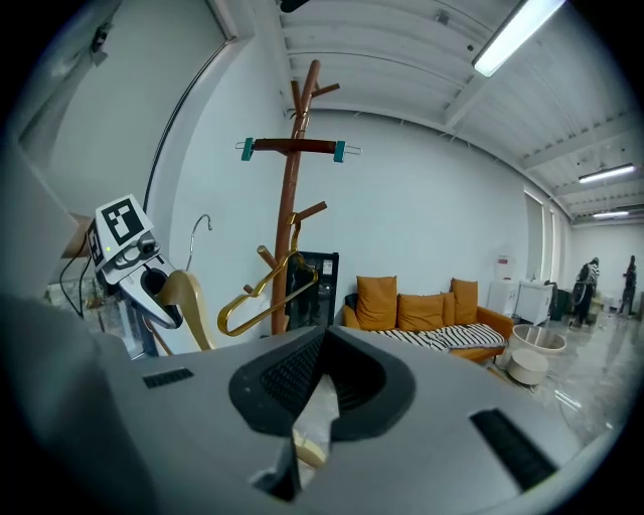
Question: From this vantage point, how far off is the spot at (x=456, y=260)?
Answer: 1.44 m.

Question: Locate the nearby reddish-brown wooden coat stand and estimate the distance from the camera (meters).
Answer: (x=289, y=185), 0.33 m

